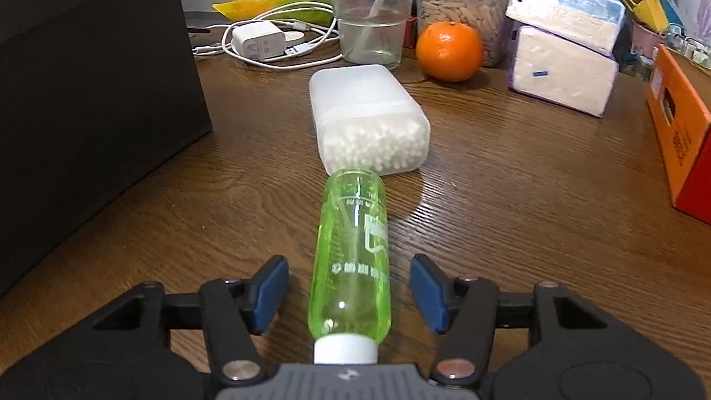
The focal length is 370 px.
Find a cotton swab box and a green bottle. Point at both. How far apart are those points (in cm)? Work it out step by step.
Cotton swab box: pixel (366, 118), depth ≈ 21.0 cm
Green bottle: pixel (352, 263), depth ≈ 12.9 cm
Difference in the image plane ≈ 6.4 cm
Depth difference = 21.0 − 12.9 = 8.1 cm
Total distance = √(difference in the image plane² + depth difference²) = √(6.4² + 8.1²) = 10.3 cm
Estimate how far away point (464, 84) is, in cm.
33.2
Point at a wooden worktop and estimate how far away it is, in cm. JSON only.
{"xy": [523, 188], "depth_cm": 21.3}
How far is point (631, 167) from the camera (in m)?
0.228
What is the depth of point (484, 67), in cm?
36.6
